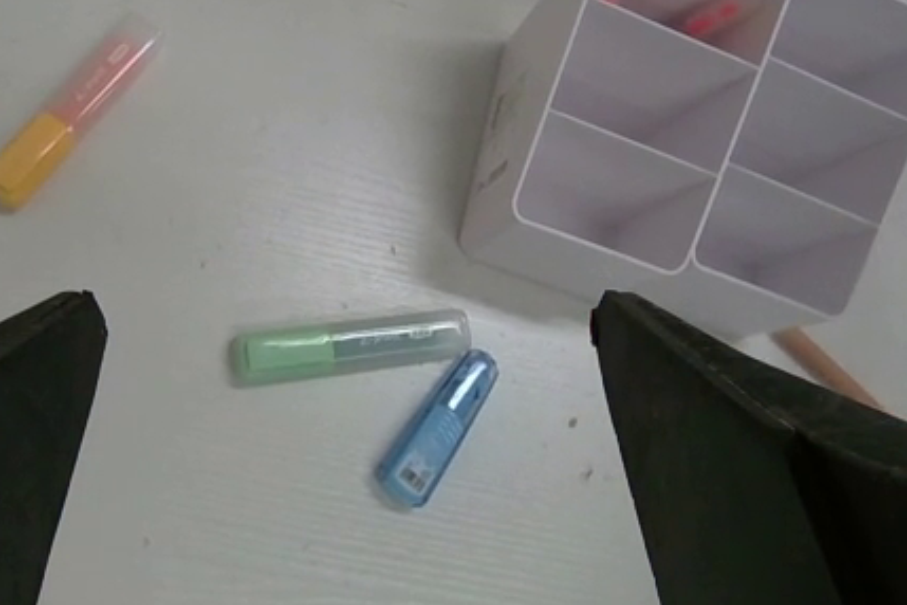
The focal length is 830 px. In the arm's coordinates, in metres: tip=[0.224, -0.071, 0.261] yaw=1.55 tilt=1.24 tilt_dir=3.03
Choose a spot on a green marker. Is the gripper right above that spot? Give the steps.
Green marker: at (343, 343)
Spot straight below the gripper: (220, 433)
Error right in the image: about 0.054 m
Error up in the image: about 0.042 m
Image right, in the arm's axes = (cos(yaw), sin(yaw)) = (cos(1.55), sin(1.55)) = (0.021, 1.000)
Image up, in the arm's axes = (-sin(yaw), cos(yaw)) = (-1.000, 0.021)
Move = error right * image right + error up * image up = 0.054 * (0.021, 1.000) + 0.042 * (-1.000, 0.021) = (-0.041, 0.055) m
Target = tip + move = (0.224, -0.071) + (-0.041, 0.055) = (0.183, -0.016) m
Length of the move = sqrt((-0.041)^2 + 0.055^2) = 0.069 m
Lined up (within 0.02 m)? 0.069 >= 0.02, so no
